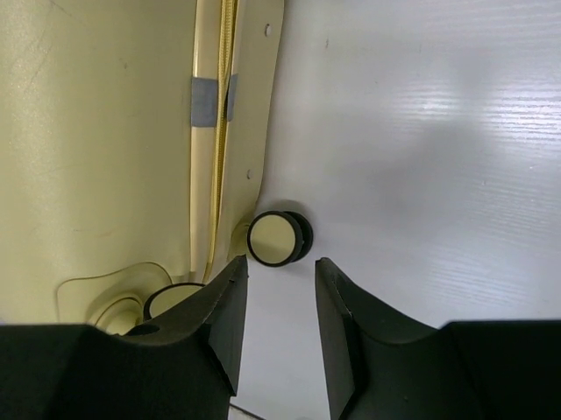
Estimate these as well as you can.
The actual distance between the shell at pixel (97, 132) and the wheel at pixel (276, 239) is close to 18.3 centimetres.
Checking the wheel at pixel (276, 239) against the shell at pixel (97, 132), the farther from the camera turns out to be the wheel.
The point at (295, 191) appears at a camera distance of 35.8 centimetres.
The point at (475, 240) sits 29.7 centimetres from the camera.
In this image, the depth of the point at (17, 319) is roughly 22.2 centimetres.
